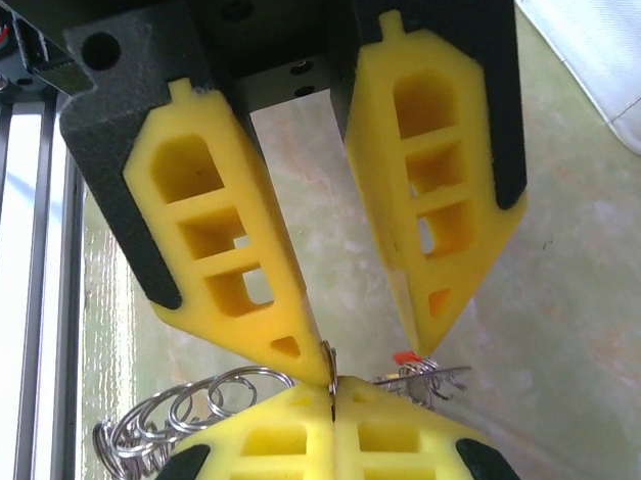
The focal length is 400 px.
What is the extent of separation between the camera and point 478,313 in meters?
0.279

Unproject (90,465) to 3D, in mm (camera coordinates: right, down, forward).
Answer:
(-129, 126, 222)

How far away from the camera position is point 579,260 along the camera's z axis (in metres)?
0.302

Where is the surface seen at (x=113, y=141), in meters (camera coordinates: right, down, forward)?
(-0.033, -0.016, 0.064)

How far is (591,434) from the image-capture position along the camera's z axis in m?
0.256

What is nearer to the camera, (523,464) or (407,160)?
(407,160)

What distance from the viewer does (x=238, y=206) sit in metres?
0.070

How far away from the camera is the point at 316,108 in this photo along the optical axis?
0.328m

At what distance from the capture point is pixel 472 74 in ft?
0.217

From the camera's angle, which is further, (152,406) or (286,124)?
(286,124)

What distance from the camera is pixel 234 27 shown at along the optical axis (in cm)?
7.8

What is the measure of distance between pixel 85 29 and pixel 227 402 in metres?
0.224

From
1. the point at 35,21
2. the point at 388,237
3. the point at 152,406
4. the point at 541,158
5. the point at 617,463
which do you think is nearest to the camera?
the point at 35,21

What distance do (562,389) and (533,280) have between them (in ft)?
0.252

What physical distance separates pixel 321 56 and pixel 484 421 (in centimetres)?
24.6

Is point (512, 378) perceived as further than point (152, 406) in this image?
Yes

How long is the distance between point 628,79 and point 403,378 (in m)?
0.309

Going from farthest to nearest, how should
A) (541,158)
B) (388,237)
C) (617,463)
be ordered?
(541,158)
(617,463)
(388,237)

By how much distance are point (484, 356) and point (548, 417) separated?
0.180 feet

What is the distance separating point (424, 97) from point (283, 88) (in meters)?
0.050

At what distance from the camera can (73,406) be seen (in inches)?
9.13

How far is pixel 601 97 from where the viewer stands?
1.150 feet

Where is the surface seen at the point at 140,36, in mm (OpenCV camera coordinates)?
(-29, -32, 63)
